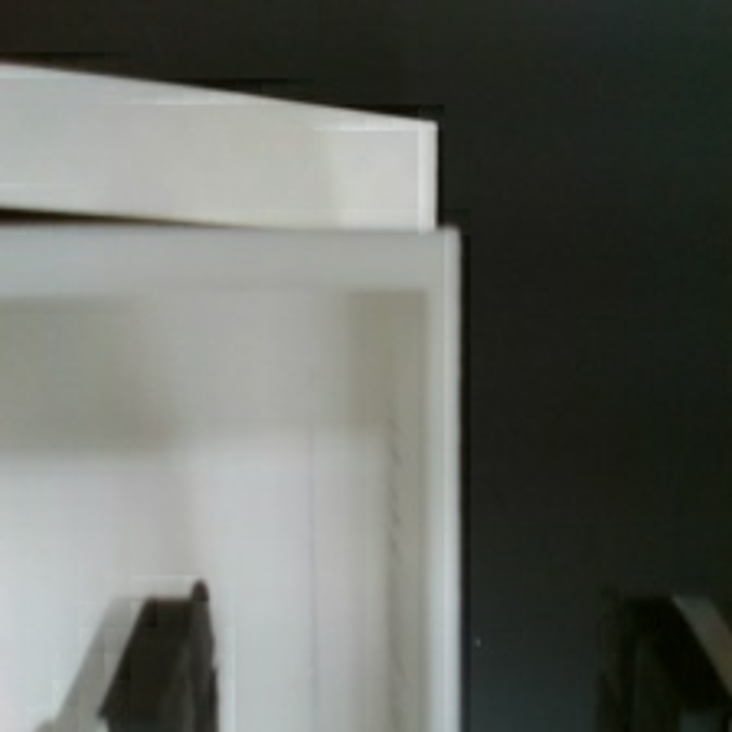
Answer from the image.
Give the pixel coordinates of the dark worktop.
<589, 361>
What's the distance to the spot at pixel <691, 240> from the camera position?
211mm, roughly.
